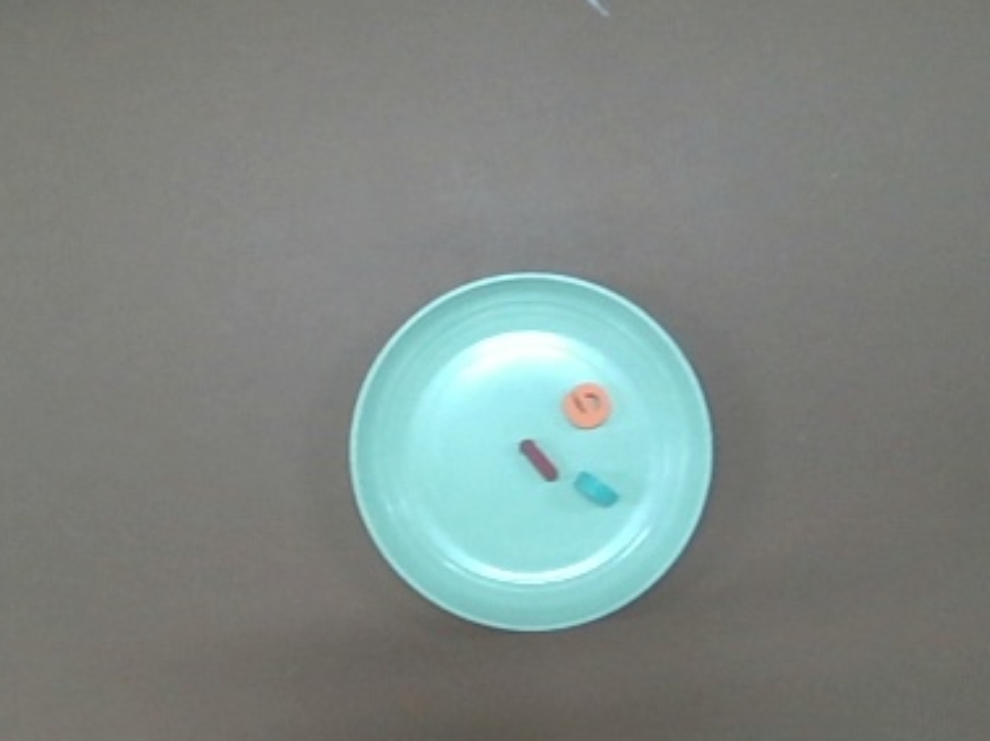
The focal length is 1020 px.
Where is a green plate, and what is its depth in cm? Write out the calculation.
Position in the image: (509, 548)
Endpoints: (405, 325), (657, 577)
Apparent size = √((657 − 405)² + (577 − 325)²) = 356 px
True size ≈ 19.7 cm
Depth = focal length × true size ÷ apparent size = 1020 × 19.7 ÷ 356 = 56.4 cm
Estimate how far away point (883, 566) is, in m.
0.57
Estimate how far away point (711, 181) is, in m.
0.57
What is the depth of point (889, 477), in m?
0.57
